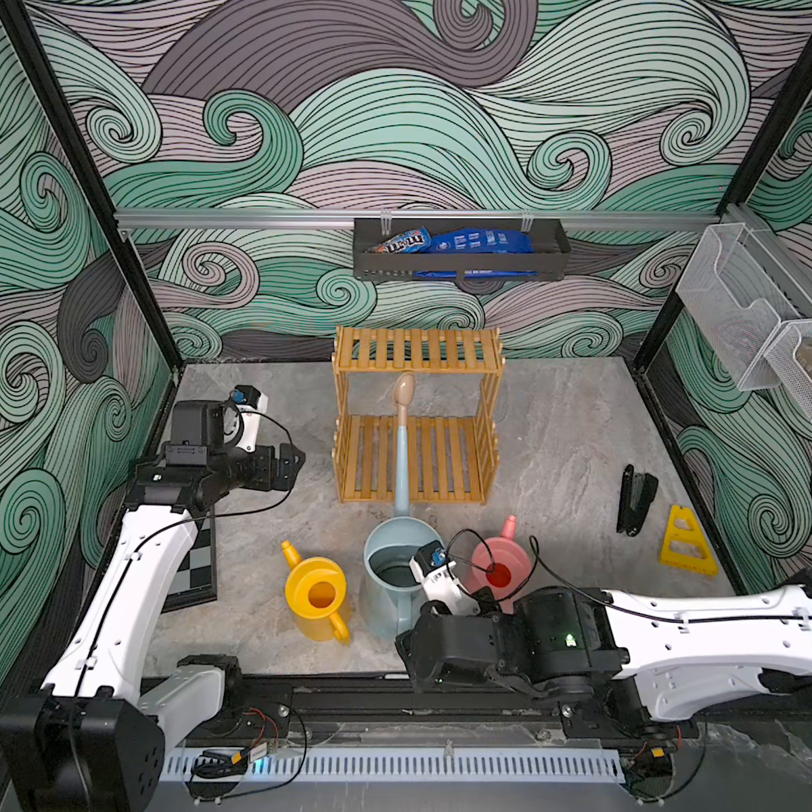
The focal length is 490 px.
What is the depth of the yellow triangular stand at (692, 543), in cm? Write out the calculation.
Real size ≈ 10.7 cm
Edge pixels: (686, 570), (697, 516)
Size in pixels = sqrt((697 - 686)^2 + (570 - 516)^2) = 55 px
Depth = focal length * real size / size in pixels = 490 * 10.7 / 55 = 95.3 cm
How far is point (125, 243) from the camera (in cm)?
99.9
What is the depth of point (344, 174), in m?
0.93
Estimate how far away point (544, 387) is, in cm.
119.4
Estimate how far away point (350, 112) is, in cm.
84.4
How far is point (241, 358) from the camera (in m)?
1.27
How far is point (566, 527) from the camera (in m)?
0.95
